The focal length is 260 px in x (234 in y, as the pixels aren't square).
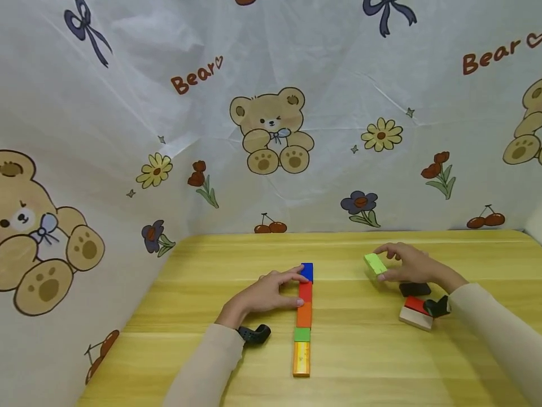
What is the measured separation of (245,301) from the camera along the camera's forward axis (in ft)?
1.747

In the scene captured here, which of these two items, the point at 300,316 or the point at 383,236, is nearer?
the point at 300,316

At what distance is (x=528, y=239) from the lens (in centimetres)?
63.9

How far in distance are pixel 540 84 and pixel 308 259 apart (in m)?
0.651

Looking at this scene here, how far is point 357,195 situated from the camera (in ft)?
2.229

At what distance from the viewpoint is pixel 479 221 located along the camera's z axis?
69.2 cm

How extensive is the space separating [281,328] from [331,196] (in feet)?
1.210

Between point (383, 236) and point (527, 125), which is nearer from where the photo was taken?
point (527, 125)

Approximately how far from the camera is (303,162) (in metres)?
0.659

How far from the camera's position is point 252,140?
620mm

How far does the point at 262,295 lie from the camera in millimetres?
546

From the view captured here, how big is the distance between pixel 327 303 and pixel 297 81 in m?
0.528

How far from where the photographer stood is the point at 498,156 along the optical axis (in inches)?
22.60

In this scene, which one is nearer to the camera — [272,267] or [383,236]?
[272,267]

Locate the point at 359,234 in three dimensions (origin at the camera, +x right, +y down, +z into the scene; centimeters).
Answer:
(25.7, 9.9, 74.7)

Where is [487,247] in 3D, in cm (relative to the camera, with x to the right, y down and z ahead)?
(53.3, 12.1, 59.5)

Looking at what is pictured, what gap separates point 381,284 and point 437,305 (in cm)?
14.8

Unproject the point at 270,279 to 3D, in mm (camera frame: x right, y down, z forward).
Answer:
(0, 184, 583)

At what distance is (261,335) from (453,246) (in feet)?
1.624

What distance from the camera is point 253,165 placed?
0.669 m

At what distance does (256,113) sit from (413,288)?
1.814ft
